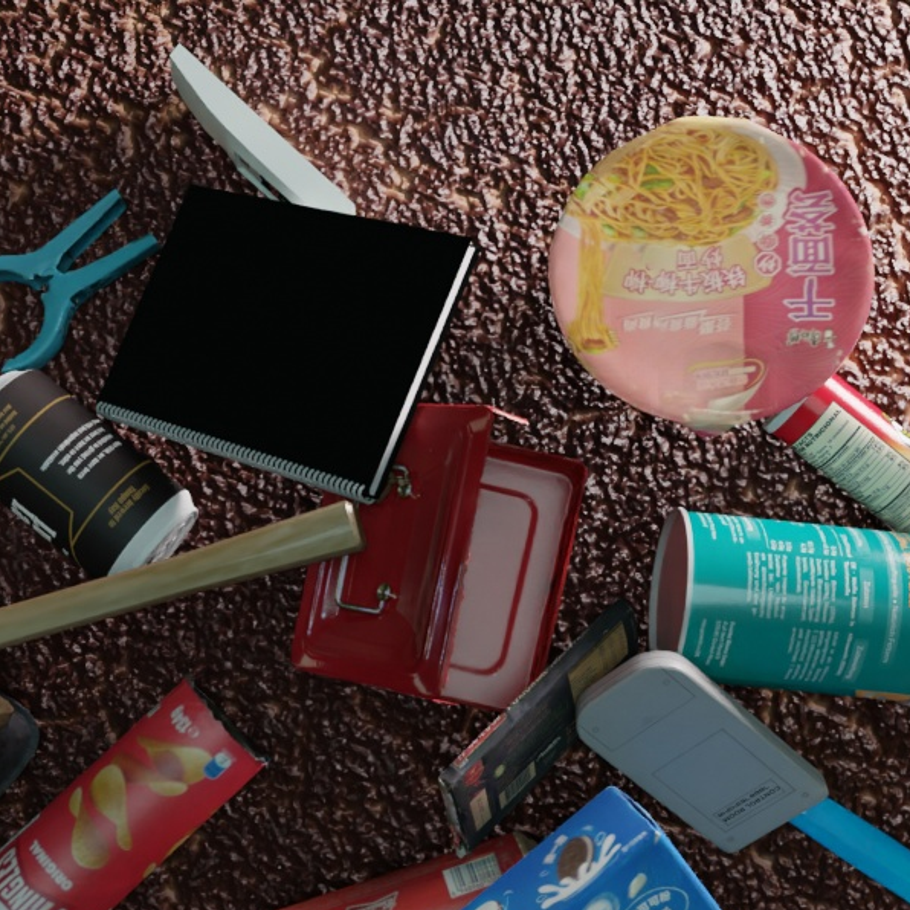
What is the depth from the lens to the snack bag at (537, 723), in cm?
77.8
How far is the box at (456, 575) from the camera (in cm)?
79.4
